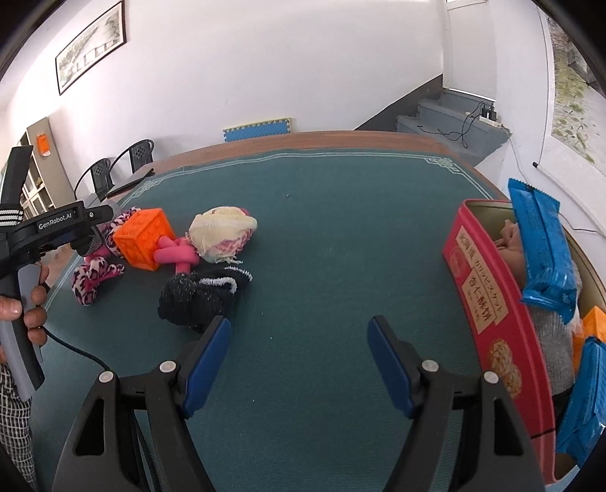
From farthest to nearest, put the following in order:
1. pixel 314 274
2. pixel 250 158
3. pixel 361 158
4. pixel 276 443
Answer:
pixel 250 158, pixel 361 158, pixel 314 274, pixel 276 443

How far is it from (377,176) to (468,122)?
1.34m

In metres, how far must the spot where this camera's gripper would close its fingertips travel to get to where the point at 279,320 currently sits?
0.05

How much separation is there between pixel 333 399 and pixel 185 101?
2218 millimetres

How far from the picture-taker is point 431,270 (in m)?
0.19

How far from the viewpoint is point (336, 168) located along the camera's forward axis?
1.213 feet

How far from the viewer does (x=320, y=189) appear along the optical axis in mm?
320

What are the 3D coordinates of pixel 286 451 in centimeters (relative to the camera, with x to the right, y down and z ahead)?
(-0.7, 11.6, 10.3)

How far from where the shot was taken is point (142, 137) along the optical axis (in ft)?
5.41

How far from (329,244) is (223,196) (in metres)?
0.20

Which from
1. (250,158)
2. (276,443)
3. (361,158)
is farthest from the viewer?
(250,158)

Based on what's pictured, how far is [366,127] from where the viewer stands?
1.72m

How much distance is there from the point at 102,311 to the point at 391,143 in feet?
2.06

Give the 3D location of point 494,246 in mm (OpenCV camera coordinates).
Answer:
(139, -8, 120)

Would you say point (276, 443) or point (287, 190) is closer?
point (276, 443)

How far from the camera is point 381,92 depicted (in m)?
1.47

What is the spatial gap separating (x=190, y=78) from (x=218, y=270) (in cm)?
208.5

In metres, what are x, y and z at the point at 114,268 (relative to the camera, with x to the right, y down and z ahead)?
(-0.229, 0.013, 0.225)

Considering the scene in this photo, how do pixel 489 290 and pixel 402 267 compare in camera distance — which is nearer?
pixel 489 290

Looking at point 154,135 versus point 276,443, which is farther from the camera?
point 154,135

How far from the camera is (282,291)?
0.643 ft

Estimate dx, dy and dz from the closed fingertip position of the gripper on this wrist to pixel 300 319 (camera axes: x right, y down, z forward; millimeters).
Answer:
(1, 10, 45)

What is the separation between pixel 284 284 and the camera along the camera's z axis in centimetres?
20.1

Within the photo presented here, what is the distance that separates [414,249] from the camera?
0.22m

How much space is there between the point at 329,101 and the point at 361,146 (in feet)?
5.00

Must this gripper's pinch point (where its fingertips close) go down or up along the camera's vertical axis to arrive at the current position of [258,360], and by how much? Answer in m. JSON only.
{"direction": "down", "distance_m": 0.036}

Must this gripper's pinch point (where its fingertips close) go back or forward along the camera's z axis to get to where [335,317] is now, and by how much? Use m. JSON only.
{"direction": "forward", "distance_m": 0.043}
